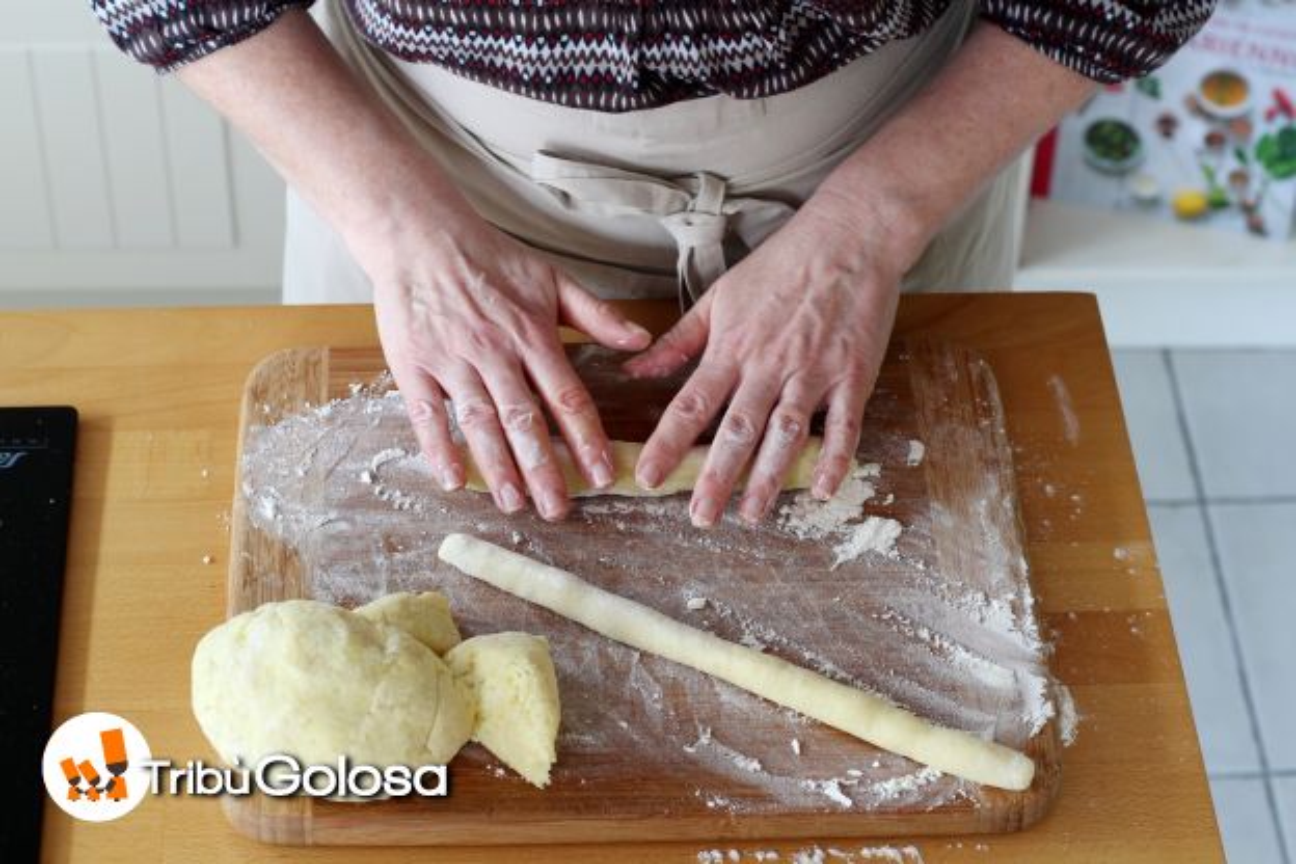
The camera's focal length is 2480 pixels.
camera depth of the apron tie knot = 1.45 meters.
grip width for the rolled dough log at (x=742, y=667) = 0.02 meters.
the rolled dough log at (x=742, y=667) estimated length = 0.33 meters.
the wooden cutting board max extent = 0.44 meters.
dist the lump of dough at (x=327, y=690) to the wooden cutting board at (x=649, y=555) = 0.21 meters.
